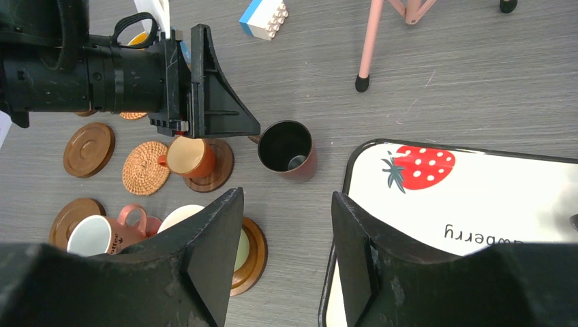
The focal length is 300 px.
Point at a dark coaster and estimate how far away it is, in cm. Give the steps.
Position in the image: (247, 274)
Edges: (245, 291), (257, 226)
Span in the image = √((257 − 245)² + (291 − 226)²) = 66 px
Actual span ≈ 8.3 cm
Distance = focal length × actual span ÷ span in the image = 300 × 8.3 ÷ 66 = 37.7 cm
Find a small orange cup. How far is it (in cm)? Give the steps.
Position in the image: (189, 157)
Edges: (165, 154), (215, 161)
Span in the image = √((215 − 165)² + (161 − 154)²) = 50 px
Actual span ≈ 7.0 cm
Distance = focal length × actual span ÷ span in the image = 300 × 7.0 ÷ 50 = 42.0 cm
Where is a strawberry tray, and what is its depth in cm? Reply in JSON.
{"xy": [464, 197], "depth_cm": 35.0}
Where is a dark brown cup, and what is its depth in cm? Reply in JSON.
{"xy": [285, 148], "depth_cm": 39.8}
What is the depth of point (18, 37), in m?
0.18
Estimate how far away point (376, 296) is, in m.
0.07
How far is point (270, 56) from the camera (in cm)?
51.1
